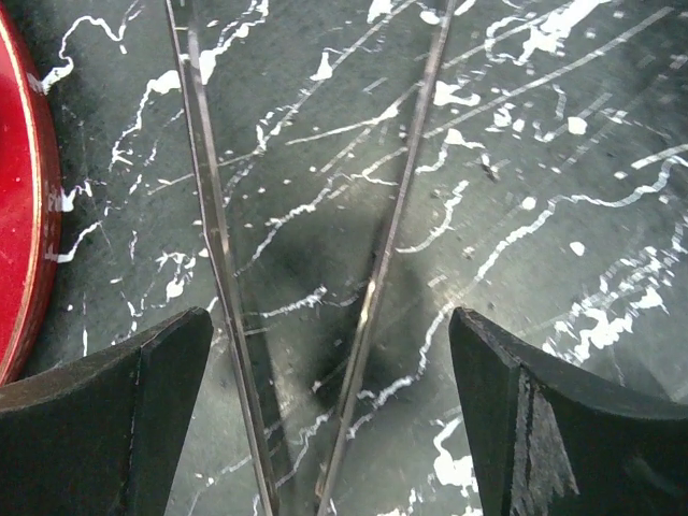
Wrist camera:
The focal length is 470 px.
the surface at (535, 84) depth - 0.183 m
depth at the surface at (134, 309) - 0.188 m
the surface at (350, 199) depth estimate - 0.185 m
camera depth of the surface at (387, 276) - 0.186 m
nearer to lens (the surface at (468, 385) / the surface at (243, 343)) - The surface at (468, 385)
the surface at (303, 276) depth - 0.187 m
